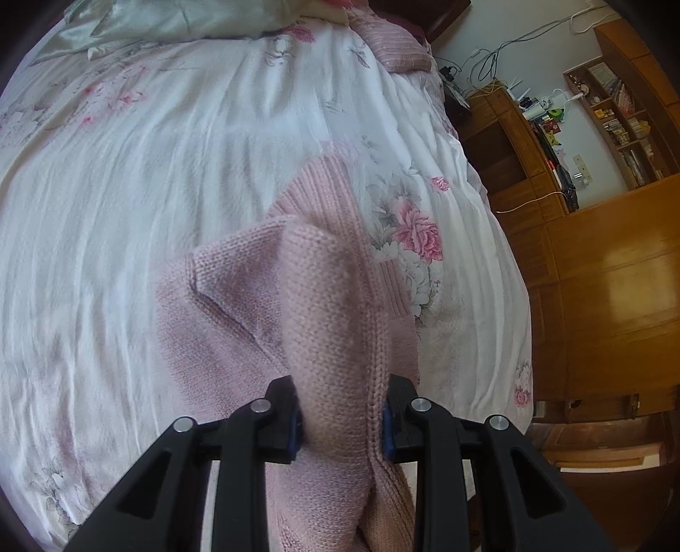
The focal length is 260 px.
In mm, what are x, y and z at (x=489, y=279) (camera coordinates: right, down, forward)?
(331, -19, 510)

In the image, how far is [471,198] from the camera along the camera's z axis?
22.07 inches

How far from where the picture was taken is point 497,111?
4.319 ft

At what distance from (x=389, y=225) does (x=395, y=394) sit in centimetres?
32.6

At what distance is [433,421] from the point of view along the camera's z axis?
0.07 metres

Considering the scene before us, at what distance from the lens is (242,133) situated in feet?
0.92

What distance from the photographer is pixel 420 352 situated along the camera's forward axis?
0.36 metres

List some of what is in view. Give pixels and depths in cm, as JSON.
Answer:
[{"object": "pink knitted sweater", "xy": [332, 306], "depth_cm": 8.8}, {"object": "bed", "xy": [128, 212], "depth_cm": 20.2}]

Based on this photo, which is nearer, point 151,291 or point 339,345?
point 339,345

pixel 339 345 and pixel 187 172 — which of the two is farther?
pixel 187 172

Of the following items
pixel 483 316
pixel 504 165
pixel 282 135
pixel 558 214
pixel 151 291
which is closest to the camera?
pixel 151 291

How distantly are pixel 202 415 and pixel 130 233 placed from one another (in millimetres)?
201

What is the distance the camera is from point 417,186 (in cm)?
43.9

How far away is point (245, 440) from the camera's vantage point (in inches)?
2.44

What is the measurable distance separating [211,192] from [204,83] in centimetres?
21.6

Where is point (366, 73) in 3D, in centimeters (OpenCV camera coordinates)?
(6.7, -54.1, 48.9)

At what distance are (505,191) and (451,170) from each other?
4.210 ft

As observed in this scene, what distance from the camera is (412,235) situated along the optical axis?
0.40 m
